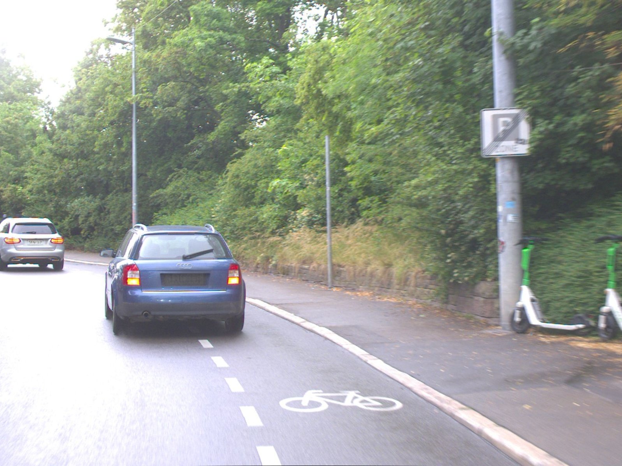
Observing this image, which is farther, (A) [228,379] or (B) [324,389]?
(A) [228,379]

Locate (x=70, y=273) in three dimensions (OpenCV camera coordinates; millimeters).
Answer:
(-5936, 1003, 32894)

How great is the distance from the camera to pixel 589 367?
1241 centimetres

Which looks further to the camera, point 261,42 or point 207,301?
point 261,42

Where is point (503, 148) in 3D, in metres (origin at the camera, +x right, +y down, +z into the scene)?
(2.37, -1.04, 16.38)

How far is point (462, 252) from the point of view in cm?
1866

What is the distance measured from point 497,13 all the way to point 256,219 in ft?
49.0

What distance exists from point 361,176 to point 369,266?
88.0 inches

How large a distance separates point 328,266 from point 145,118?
20.2m

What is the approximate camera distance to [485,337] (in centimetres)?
1607

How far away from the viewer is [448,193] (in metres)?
16.8

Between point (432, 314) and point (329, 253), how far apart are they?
9.11 meters

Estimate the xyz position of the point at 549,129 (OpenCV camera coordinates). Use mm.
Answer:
(2879, -1239, 16084)

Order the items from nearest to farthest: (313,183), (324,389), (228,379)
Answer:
(324,389), (228,379), (313,183)

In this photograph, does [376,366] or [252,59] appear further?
[252,59]

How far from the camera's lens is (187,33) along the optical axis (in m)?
44.9

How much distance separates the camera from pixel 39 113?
2576 inches

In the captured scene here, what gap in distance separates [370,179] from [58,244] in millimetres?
13012

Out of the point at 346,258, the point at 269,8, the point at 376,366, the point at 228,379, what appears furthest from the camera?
the point at 269,8

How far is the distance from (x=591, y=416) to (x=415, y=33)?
9.42 m

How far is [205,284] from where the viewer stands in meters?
16.4

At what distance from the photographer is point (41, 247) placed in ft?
117

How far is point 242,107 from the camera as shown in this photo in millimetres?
40582
